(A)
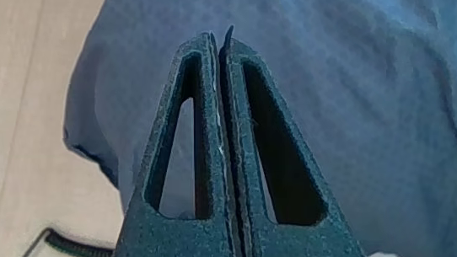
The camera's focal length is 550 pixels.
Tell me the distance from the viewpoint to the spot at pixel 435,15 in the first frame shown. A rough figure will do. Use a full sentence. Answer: The spot at pixel 435,15 in the first frame shown lies at roughly 29 centimetres from the camera.
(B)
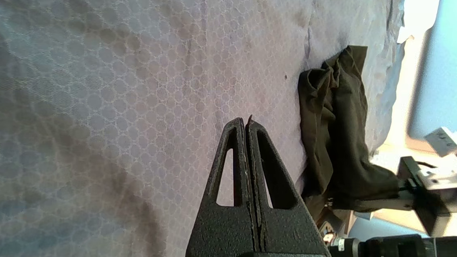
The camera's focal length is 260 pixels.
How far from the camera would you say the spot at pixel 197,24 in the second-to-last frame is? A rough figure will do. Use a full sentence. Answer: The range from the camera to the spot at pixel 197,24 in the second-to-last frame is 30 centimetres.
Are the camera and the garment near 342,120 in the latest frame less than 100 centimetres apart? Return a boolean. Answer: true
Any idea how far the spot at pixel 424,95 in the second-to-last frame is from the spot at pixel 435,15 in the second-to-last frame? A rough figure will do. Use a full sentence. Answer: A string stretched from the spot at pixel 424,95 in the second-to-last frame to the spot at pixel 435,15 in the second-to-last frame would measure 4 centimetres.
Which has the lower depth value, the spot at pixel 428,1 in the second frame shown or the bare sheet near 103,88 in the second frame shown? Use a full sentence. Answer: The spot at pixel 428,1 in the second frame shown and the bare sheet near 103,88 in the second frame shown differ in depth, and the closer of them is the bare sheet near 103,88 in the second frame shown.
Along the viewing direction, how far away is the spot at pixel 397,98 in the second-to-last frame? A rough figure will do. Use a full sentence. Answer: The distance between the lens and the spot at pixel 397,98 in the second-to-last frame is 30 centimetres.
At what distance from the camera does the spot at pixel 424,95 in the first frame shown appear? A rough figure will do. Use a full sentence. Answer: The depth at the spot at pixel 424,95 in the first frame shown is 31 centimetres.
